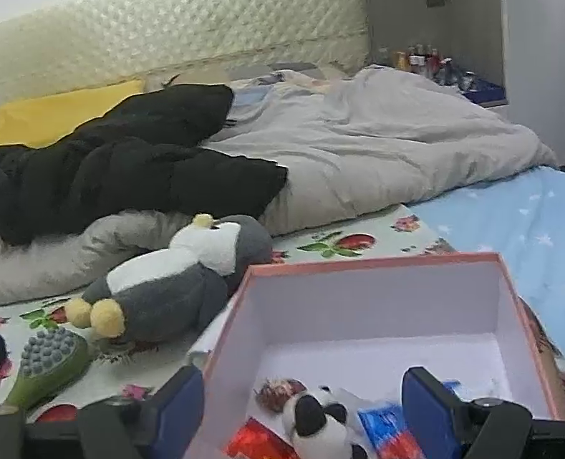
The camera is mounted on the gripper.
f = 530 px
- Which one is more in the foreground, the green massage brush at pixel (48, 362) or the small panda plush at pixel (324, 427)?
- the small panda plush
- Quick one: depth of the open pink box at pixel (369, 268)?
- approx. 62.5 cm
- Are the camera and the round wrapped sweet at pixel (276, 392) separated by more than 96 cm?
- no
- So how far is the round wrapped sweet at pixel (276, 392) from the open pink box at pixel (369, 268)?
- approx. 18.2 cm
